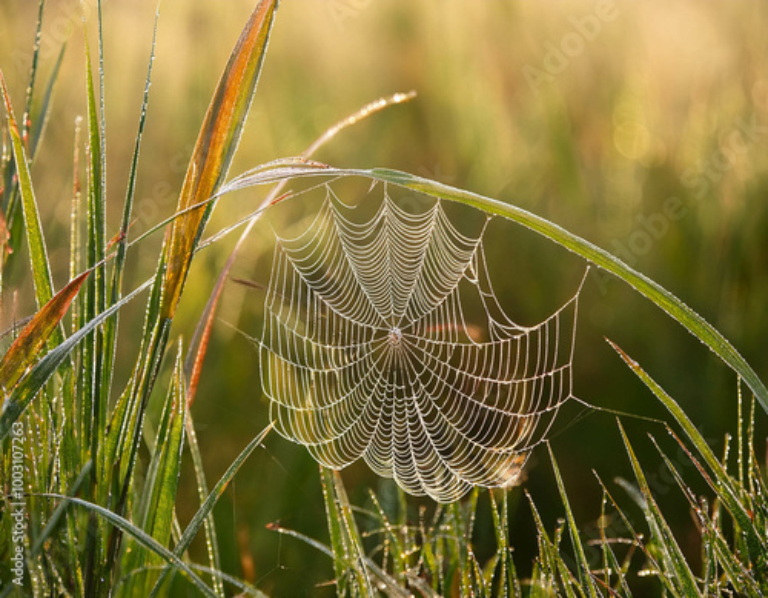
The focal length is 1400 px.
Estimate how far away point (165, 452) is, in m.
0.73
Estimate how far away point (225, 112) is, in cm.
69.0
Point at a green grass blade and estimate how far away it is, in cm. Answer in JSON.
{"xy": [166, 469], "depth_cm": 72.4}
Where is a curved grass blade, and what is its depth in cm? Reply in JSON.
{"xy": [271, 199], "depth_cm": 77.0}
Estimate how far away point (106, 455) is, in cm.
69.5
